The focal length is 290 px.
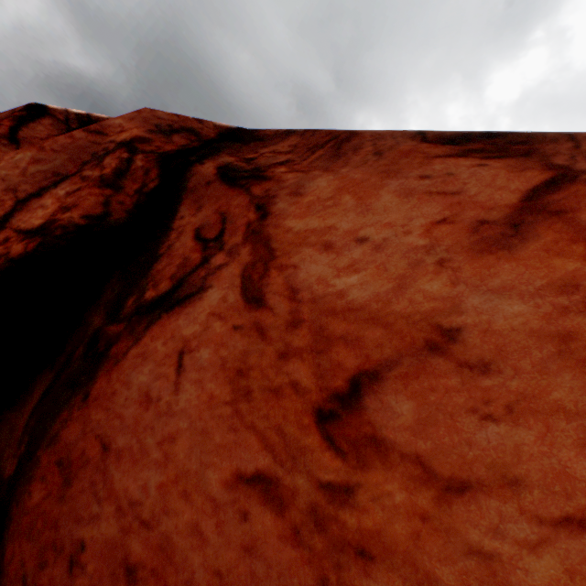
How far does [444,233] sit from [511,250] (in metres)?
0.60

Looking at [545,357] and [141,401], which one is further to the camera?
[141,401]

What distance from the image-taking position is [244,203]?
421 cm

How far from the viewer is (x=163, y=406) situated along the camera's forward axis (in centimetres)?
328

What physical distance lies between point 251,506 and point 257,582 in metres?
0.47

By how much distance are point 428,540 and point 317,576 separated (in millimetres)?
828

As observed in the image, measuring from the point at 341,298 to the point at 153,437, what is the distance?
2.50 m

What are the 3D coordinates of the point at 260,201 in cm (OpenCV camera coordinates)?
(-45, -127, 407)

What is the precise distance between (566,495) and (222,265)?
12.1ft

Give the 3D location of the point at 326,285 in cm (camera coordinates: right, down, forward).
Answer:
(35, -8, 308)

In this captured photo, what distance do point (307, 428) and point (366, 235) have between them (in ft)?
6.87

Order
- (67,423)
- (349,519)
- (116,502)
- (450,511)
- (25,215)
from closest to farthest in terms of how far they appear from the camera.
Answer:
(450,511)
(349,519)
(116,502)
(67,423)
(25,215)

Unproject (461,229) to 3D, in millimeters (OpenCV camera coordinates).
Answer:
(1745, -658, 3027)

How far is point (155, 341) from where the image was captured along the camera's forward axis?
380cm

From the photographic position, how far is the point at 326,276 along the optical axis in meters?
3.14

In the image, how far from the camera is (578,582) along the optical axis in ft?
5.39

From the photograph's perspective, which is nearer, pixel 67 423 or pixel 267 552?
pixel 267 552

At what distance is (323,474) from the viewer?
7.67ft

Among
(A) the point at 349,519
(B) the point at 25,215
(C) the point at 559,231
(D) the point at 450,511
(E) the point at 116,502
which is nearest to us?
(D) the point at 450,511

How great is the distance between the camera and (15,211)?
4691 mm

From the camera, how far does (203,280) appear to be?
3.88 m

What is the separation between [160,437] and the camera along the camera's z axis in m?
3.11

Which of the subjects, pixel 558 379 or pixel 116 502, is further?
pixel 116 502
